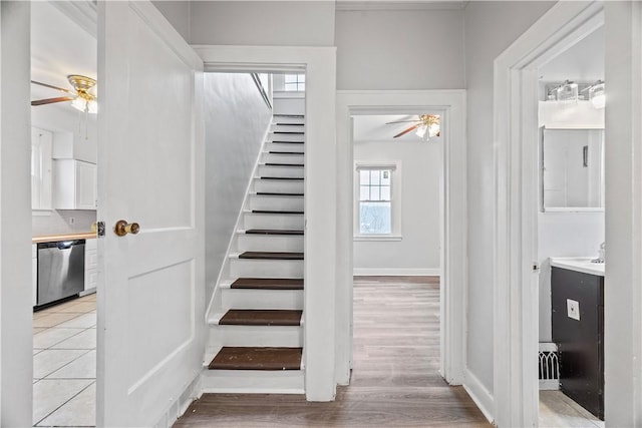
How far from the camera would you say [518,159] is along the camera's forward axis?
1.66 m

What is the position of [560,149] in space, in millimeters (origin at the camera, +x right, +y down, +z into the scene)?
(1719, -461, 2383)

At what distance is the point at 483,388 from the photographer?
76.0 inches

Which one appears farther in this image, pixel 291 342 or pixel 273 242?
pixel 273 242

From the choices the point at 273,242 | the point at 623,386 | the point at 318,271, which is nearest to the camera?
the point at 623,386

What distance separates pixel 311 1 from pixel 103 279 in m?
1.87

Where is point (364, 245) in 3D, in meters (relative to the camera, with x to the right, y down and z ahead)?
(0.80, 0.57, 6.08)

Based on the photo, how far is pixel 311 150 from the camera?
1962 millimetres

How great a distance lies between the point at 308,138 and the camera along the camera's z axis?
1.97 m

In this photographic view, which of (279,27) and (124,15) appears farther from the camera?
(279,27)

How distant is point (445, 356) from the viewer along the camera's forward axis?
2.25 m

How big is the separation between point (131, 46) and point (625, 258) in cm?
183

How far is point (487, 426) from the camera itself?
177 centimetres

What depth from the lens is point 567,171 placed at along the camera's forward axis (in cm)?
237

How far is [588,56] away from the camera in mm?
2039

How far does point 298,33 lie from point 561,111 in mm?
1917

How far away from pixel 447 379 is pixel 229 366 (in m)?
1.43

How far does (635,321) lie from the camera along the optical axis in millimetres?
945

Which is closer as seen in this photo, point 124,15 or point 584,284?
point 124,15

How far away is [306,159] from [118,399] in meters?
1.41

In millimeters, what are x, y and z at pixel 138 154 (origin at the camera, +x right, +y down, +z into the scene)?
(-732, -238, 1333)

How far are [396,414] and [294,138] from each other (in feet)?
12.0

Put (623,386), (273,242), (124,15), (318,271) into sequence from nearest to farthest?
(623,386) < (124,15) < (318,271) < (273,242)
